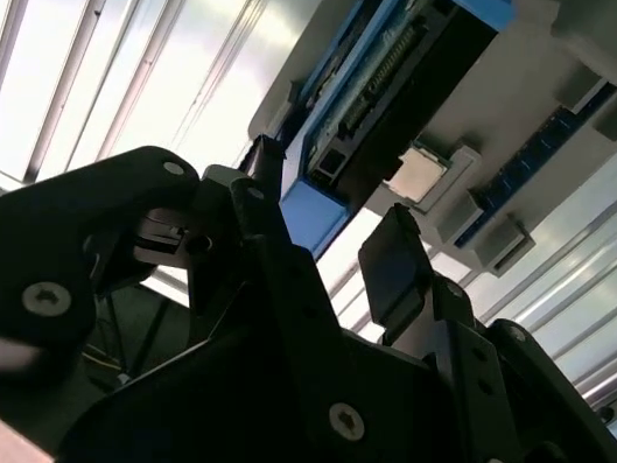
Question: how much behind the spot at pixel (491,455) is the disk at pixel (394,86)
In cm, please.
Answer: Approximately 6.5 centimeters.

Question: Give an estimate of the distance between the spot at pixel (311,275) and the disk at pixel (394,86). In cm, please.
Answer: Approximately 7.4 centimeters.

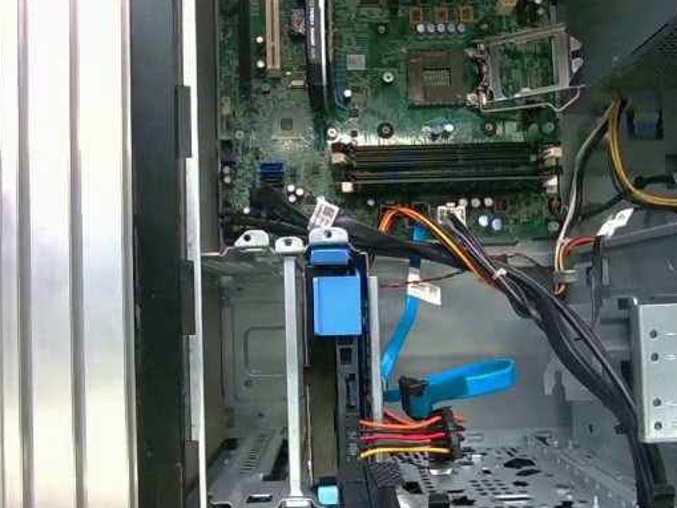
Question: Give an estimate of the distance between the disk at pixel (338,307) and the spot at pixel (499,383). In cm, please.
Answer: Approximately 7.5 centimeters.

